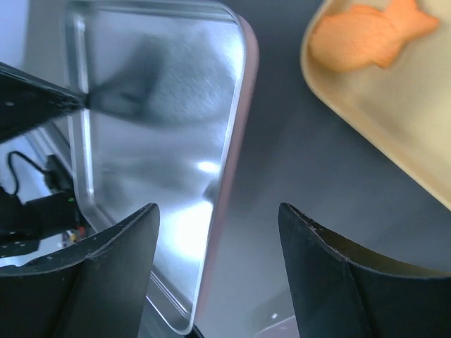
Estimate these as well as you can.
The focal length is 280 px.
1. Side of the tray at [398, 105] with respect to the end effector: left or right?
right
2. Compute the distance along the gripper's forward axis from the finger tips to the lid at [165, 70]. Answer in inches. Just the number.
3.0
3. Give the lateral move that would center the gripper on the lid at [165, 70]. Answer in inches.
1.3 left
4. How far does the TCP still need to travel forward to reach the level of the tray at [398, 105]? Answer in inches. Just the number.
2.1
